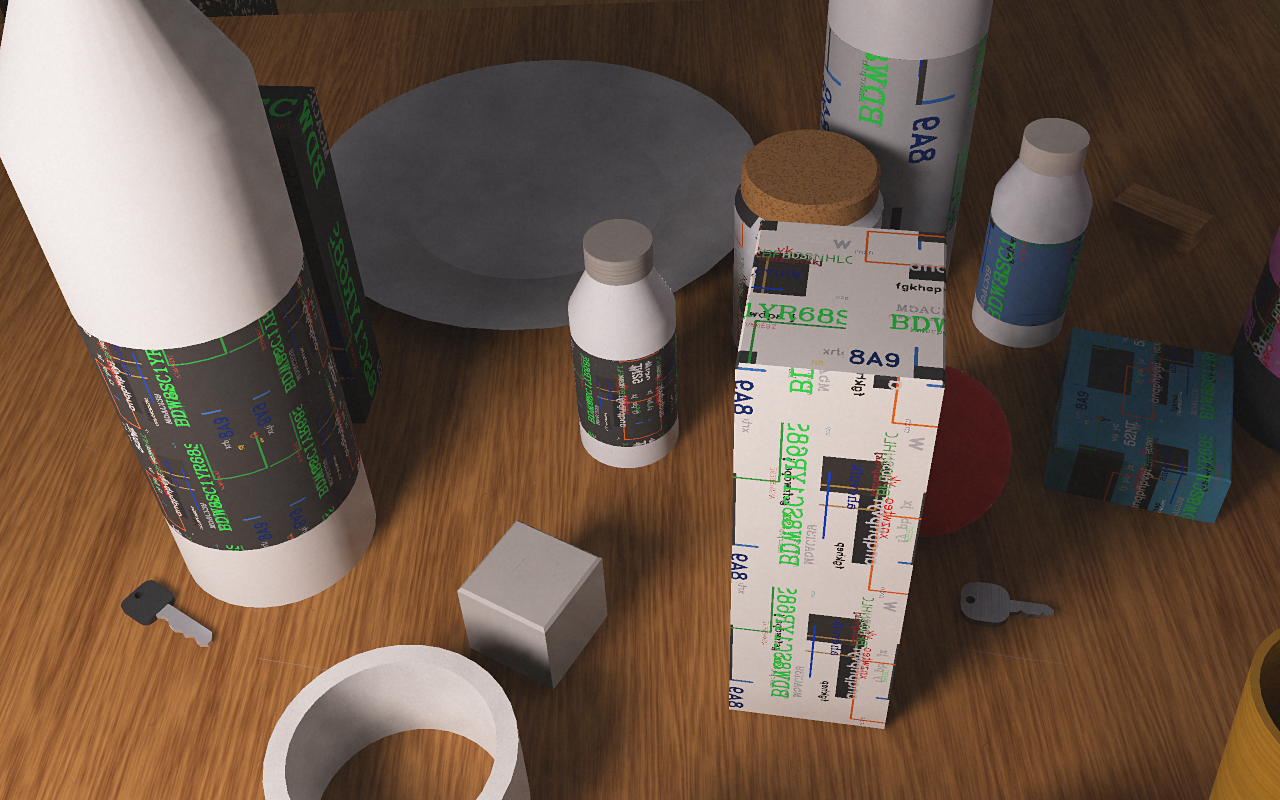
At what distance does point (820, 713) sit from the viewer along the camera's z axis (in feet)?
1.711

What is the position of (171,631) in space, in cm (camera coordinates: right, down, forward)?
(-20.5, 10.1, 57.0)

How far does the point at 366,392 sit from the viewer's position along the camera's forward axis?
65.4 centimetres

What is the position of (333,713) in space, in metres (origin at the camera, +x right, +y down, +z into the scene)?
(-0.117, 0.120, 0.499)

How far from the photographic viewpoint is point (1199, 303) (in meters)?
0.696

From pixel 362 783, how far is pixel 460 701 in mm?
53

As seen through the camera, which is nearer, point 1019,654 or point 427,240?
point 1019,654

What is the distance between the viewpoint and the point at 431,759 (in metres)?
0.521

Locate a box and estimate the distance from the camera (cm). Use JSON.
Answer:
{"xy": [831, 463], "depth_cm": 41.8}

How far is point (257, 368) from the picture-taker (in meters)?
0.489

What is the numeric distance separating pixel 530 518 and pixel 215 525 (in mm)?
142

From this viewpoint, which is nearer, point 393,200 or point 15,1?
point 15,1

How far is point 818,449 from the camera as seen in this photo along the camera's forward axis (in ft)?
1.361

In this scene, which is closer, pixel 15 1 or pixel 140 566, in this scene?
pixel 15 1

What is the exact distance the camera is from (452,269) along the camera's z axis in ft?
2.403

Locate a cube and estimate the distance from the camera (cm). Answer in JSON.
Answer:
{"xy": [534, 603], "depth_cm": 52.0}

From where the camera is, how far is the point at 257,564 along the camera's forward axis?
0.556 m

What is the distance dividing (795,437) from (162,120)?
0.739 feet

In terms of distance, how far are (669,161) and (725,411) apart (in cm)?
21.1
